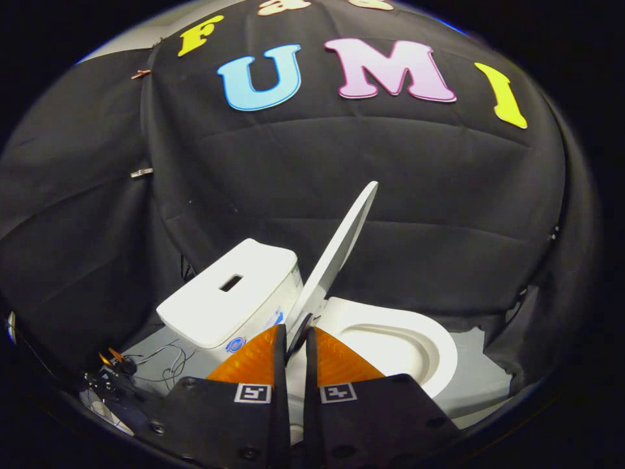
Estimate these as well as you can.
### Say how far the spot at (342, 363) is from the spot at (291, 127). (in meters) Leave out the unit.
0.759

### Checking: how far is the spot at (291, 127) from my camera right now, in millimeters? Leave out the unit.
655

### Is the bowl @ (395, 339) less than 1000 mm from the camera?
yes

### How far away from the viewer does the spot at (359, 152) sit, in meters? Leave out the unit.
0.634

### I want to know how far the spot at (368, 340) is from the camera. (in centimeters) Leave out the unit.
50.0

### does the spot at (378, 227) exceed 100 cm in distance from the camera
no

